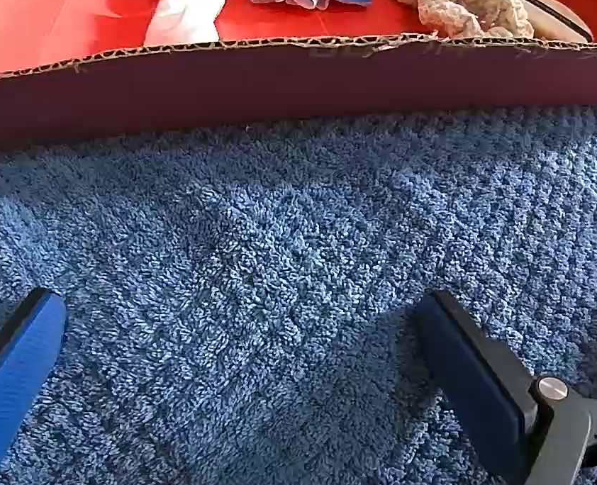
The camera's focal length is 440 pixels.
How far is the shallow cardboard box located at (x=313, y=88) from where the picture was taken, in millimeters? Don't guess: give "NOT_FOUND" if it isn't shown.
About 121 millimeters from the camera.
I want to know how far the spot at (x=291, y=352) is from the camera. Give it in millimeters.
About 105 millimeters.
